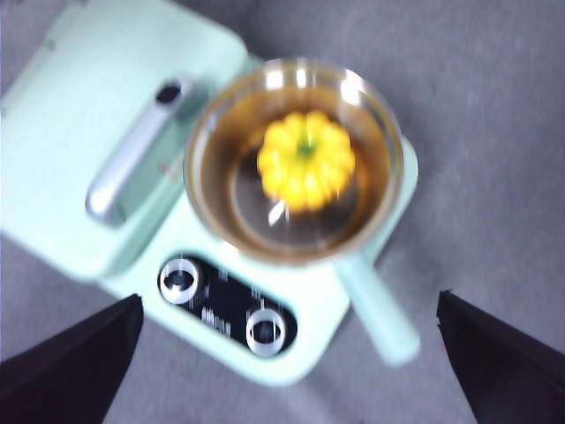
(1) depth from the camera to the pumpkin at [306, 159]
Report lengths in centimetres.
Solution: Roughly 31.1 centimeters.
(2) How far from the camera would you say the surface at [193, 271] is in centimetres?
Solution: Roughly 33.3 centimeters.
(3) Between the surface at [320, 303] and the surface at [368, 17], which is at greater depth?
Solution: The surface at [368, 17].
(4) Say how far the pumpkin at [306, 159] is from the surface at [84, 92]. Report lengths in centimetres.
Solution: Roughly 20.1 centimeters.
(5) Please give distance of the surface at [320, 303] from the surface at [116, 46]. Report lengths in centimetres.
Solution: Roughly 28.5 centimeters.
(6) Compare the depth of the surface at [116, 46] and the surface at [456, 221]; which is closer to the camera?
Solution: The surface at [116, 46].
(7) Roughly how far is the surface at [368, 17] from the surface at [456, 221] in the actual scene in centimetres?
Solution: Roughly 24.3 centimeters.
